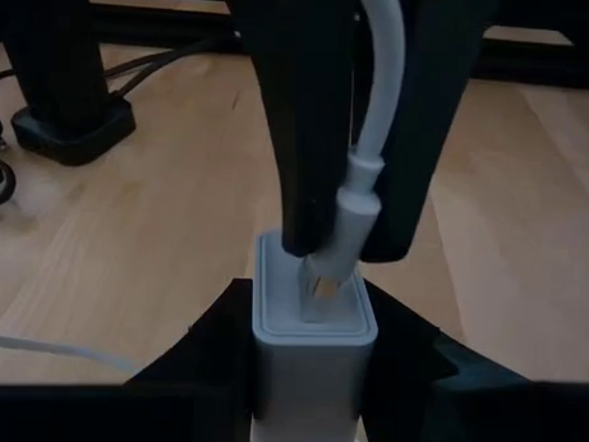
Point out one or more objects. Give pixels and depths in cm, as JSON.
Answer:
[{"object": "USB", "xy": [346, 226], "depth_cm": 7.2}, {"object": "white charger", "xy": [314, 325], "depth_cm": 8.3}]

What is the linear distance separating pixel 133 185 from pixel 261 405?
0.253m

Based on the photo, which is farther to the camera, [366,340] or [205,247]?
[205,247]

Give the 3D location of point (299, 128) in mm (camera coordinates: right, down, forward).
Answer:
(1, -16, 70)

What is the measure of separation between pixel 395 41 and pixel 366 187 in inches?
0.90

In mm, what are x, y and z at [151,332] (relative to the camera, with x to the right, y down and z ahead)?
(-79, 61, 220)

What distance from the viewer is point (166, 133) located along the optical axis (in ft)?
1.163

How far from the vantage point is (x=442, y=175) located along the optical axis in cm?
35.3

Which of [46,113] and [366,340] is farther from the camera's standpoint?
[46,113]

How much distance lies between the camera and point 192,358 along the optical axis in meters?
0.063

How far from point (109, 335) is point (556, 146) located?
41.5 cm

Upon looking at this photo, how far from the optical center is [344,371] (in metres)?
0.084

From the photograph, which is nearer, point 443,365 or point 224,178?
point 443,365

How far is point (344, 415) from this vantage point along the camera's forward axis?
0.299 ft

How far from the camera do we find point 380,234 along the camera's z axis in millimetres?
75

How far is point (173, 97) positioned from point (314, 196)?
1.207 ft

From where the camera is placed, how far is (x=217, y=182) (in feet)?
1.034

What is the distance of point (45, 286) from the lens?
23.3cm
